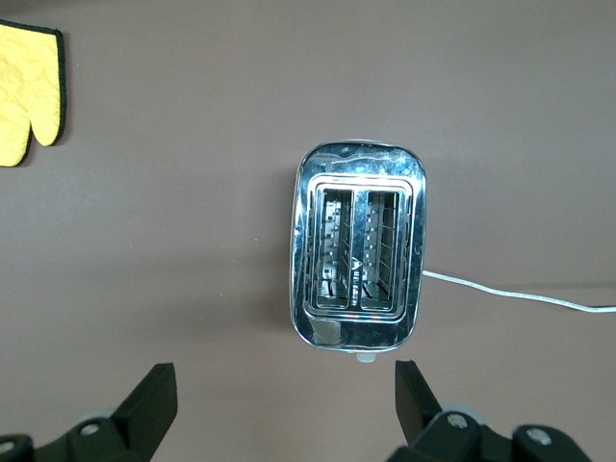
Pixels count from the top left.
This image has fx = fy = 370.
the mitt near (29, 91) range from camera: 23.0 in
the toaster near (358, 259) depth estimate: 17.1 in
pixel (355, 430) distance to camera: 25.0 in
